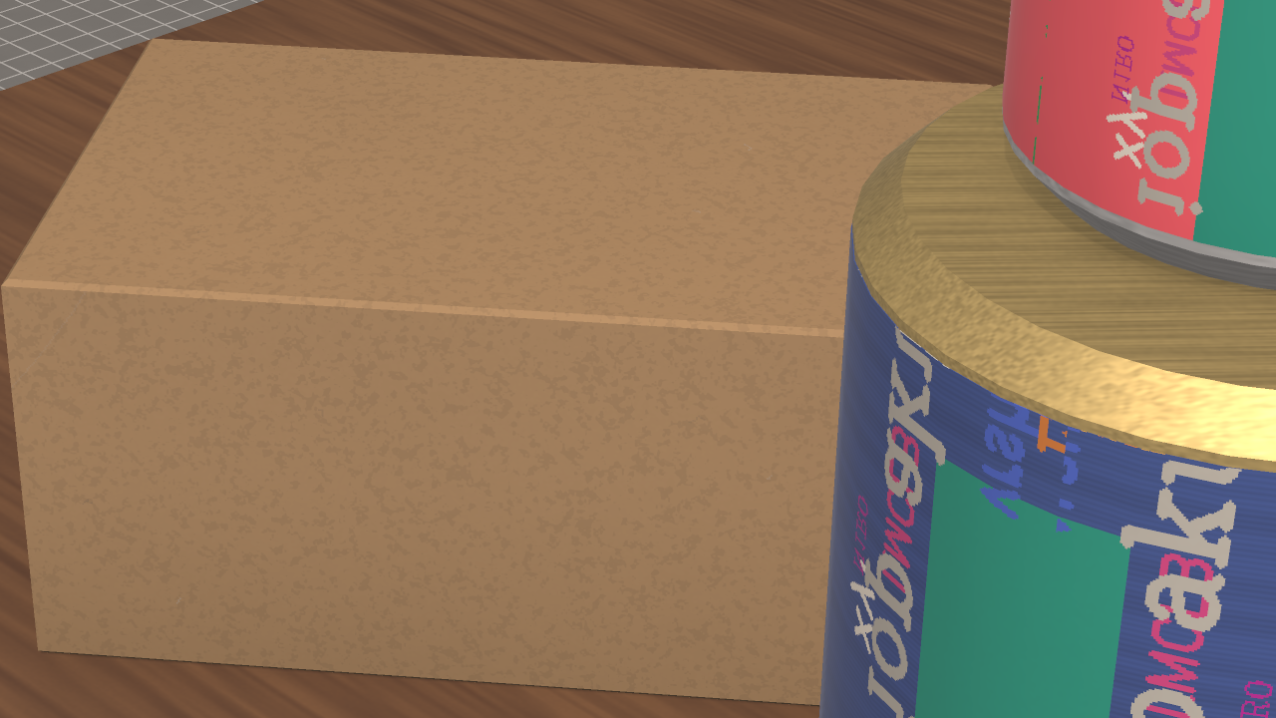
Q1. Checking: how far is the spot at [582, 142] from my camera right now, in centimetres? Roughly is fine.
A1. 44 centimetres

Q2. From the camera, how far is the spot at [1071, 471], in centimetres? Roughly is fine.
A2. 22 centimetres

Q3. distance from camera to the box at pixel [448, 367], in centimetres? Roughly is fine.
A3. 40 centimetres

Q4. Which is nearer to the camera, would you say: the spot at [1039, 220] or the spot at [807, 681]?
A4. the spot at [1039, 220]

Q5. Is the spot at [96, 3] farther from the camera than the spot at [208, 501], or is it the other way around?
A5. the spot at [96, 3]

